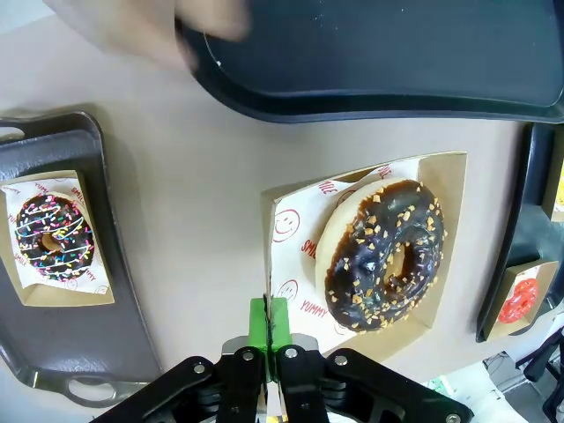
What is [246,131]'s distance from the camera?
0.285 metres

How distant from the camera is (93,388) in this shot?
0.379 meters

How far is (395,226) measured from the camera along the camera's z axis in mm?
150

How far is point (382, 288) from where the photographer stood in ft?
0.525

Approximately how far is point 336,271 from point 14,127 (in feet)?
1.027

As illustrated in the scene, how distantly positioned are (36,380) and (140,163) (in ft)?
1.387

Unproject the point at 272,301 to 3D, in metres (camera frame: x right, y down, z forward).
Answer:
(-0.004, 0.036, 0.131)

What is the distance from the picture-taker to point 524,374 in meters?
1.514

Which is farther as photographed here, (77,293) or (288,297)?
(77,293)

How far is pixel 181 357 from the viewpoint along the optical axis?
14.99 inches

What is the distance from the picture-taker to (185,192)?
0.977ft

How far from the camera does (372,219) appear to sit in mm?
147

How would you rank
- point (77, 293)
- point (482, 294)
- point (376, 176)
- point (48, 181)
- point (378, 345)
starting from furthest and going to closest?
point (482, 294)
point (77, 293)
point (48, 181)
point (378, 345)
point (376, 176)

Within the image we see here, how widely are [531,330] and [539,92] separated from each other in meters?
0.527

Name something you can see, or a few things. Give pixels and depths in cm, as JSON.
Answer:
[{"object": "box liner", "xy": [299, 292], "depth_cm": 16.9}]

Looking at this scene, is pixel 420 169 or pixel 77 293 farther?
pixel 77 293

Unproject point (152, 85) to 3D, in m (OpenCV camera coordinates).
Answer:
(-0.117, -0.118, 0.254)

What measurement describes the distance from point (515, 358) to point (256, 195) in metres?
2.278
